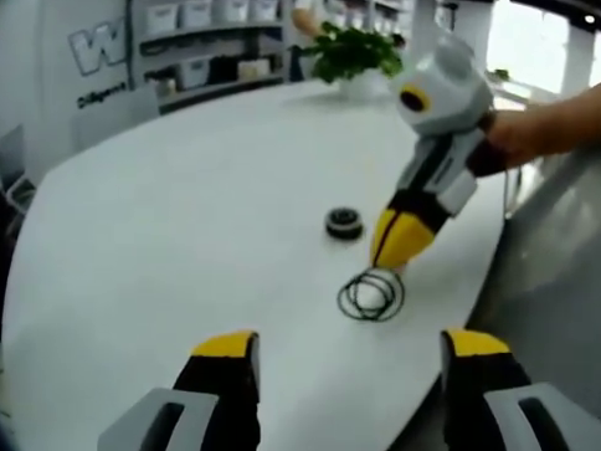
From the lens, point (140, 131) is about 79.8 cm away.
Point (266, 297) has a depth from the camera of 23.6 cm.
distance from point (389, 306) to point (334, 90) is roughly 110.3 cm
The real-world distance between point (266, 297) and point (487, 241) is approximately 26.2 cm.
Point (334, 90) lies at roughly 107.8 cm from the camera.
